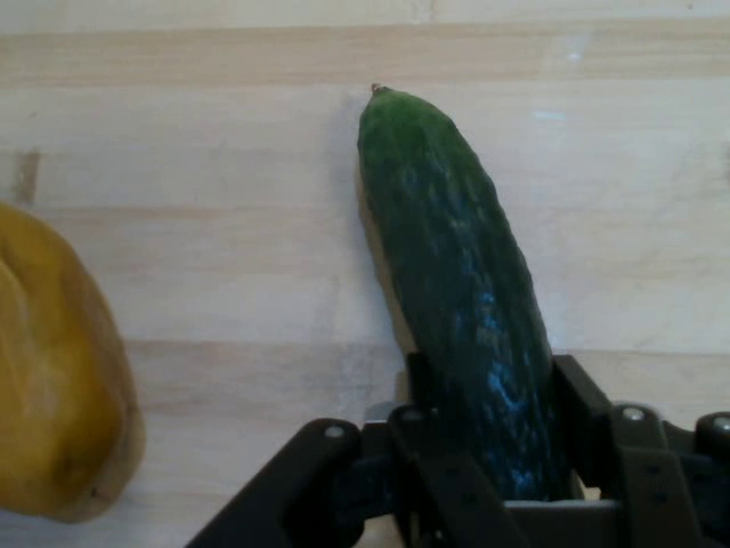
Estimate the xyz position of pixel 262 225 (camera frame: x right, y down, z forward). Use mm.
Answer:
(-37, -17, 249)

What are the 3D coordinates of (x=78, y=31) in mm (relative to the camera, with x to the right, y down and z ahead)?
(-114, -96, 277)

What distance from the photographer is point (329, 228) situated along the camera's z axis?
246 mm

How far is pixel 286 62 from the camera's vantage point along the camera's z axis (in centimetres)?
26.6

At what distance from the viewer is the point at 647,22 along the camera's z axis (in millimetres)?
258

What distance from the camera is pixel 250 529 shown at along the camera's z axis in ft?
0.33

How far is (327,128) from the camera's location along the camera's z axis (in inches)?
10.12

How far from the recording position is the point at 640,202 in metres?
0.24

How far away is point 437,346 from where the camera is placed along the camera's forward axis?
0.563 feet

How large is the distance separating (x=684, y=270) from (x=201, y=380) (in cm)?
16.7

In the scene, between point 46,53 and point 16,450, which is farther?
point 46,53

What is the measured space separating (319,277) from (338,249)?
0.01m

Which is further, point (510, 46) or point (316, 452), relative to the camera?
point (510, 46)

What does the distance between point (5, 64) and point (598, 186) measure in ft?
0.76

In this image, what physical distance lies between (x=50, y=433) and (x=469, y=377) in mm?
108

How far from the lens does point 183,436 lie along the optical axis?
0.23 m

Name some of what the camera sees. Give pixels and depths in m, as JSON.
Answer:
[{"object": "cucumber", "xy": [463, 297], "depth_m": 0.171}]

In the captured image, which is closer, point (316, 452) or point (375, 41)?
point (316, 452)
